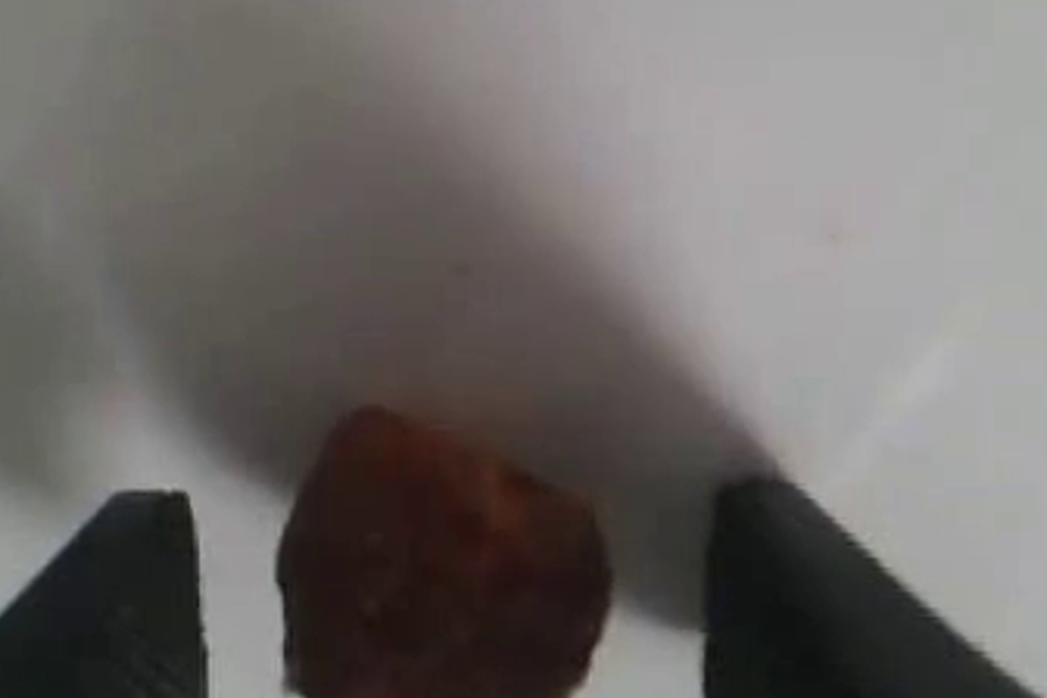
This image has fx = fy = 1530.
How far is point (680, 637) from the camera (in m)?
0.13
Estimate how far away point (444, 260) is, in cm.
11.6
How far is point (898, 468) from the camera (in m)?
0.12
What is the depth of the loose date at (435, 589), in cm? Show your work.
True size ≈ 2.5 cm
Opposite edges: (280, 537), (600, 644)
Size in pixels = √((600 − 280)² + (644 − 537)²) = 337 px
Depth = focal length × true size / size in pixels = 1530 × 2.5 / 337 = 11.4 cm
